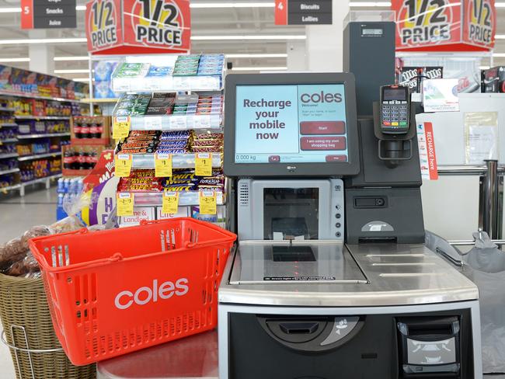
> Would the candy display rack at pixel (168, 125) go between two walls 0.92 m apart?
yep
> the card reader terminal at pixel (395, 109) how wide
I'd put it at 0.08 m.
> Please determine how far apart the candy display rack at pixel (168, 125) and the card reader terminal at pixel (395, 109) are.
Around 1.00 m.
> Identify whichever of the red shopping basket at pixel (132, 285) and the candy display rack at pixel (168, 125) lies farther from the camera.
The candy display rack, by depth.
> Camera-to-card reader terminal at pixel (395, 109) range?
About 2.17 m from the camera.
